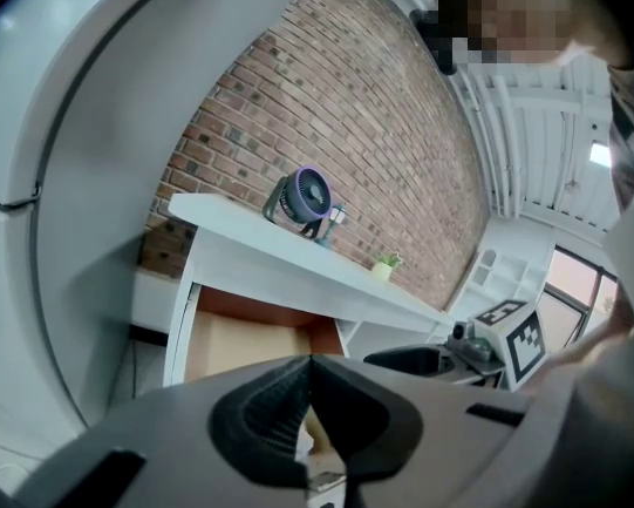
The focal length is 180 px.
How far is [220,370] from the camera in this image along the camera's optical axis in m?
0.235

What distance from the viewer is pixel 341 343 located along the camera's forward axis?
1.088 feet

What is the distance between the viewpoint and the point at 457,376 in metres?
0.115

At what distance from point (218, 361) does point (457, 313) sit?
3041mm

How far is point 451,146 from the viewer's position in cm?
117.8

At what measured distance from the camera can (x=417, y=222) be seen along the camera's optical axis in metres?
1.230

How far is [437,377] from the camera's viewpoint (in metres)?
0.120

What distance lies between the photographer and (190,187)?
0.541 m

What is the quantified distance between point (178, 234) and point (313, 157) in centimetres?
62.8

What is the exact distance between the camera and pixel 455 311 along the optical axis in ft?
7.202

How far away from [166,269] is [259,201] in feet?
1.533

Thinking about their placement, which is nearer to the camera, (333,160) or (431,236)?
(333,160)

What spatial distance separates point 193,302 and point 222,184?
1.789 feet

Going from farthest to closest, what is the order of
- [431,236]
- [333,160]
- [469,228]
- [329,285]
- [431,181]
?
[469,228] > [431,236] > [431,181] > [333,160] > [329,285]

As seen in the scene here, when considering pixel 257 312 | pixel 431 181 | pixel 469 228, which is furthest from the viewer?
pixel 469 228

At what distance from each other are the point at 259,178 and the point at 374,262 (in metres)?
0.841

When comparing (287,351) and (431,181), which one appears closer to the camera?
(287,351)

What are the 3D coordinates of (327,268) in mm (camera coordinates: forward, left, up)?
(187, -11, -15)

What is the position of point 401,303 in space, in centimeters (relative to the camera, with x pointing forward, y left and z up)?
(28.3, -14.6, -8.3)

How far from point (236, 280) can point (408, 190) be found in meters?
1.201

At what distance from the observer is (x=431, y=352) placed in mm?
175

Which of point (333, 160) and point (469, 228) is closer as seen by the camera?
point (333, 160)

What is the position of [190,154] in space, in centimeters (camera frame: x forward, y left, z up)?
(50.4, 43.8, 36.2)
